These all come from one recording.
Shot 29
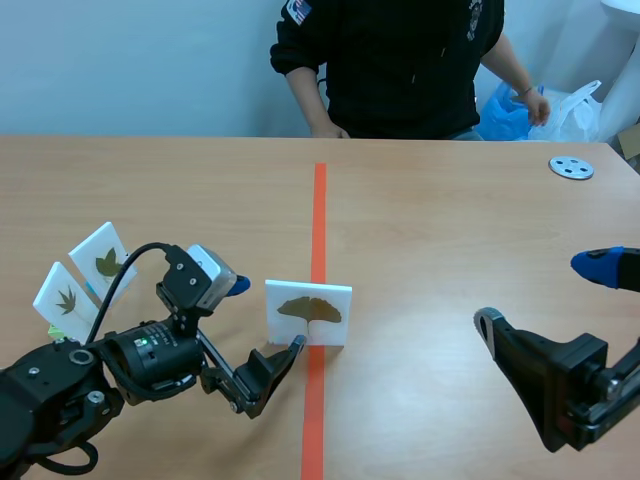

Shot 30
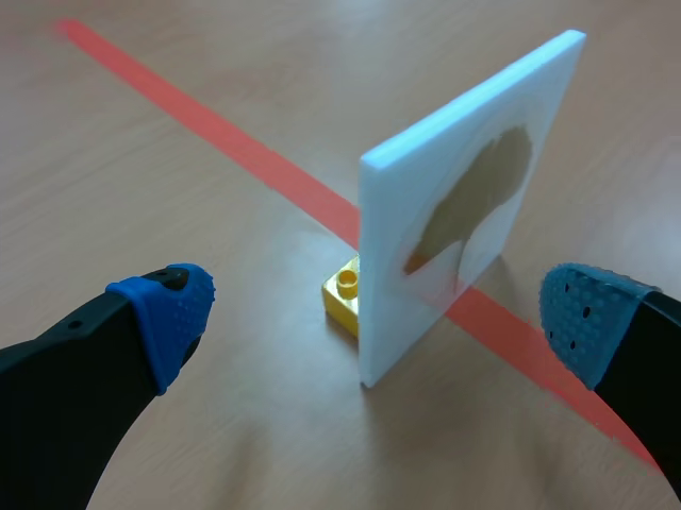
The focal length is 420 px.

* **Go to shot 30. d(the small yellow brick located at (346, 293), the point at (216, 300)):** 5.6 cm.
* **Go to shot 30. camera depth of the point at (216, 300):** 17.1 cm.
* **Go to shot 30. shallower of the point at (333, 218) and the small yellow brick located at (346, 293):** The small yellow brick located at (346, 293).
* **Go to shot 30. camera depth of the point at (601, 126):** 22.0 cm.
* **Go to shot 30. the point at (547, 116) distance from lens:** 11.9 cm.
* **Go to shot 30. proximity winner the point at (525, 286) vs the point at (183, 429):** The point at (183, 429).
